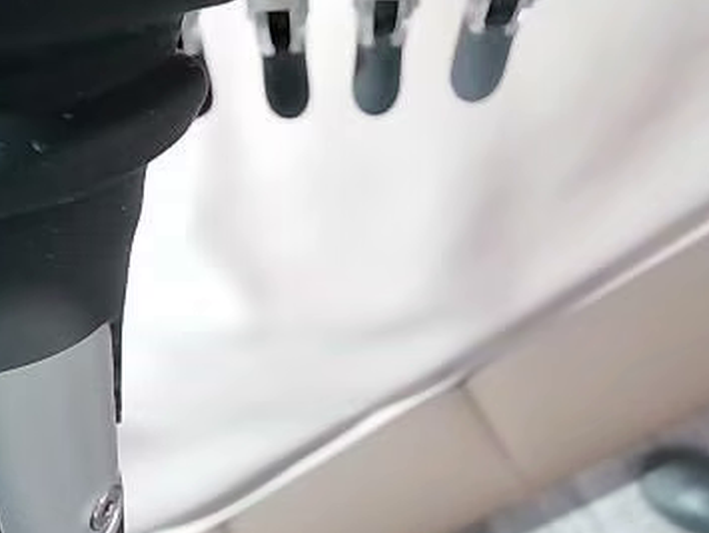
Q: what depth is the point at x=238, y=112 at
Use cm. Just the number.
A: 30.8
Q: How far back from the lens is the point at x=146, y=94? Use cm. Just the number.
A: 6.6
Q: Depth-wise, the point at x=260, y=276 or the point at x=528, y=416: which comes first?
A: point at x=260, y=276
